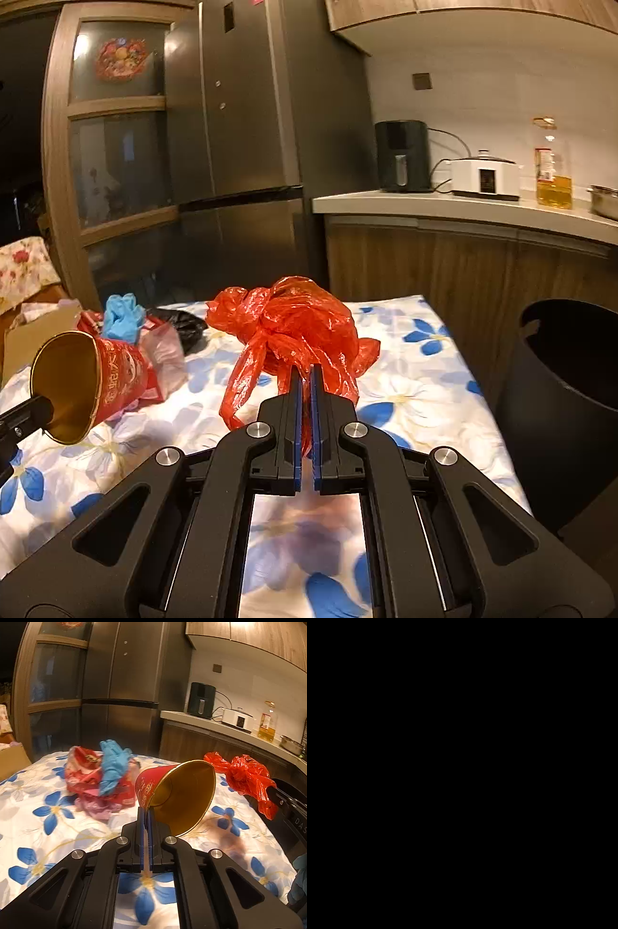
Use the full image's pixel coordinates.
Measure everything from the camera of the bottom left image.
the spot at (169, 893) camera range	14 cm
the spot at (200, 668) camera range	111 cm
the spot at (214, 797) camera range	36 cm
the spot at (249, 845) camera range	22 cm
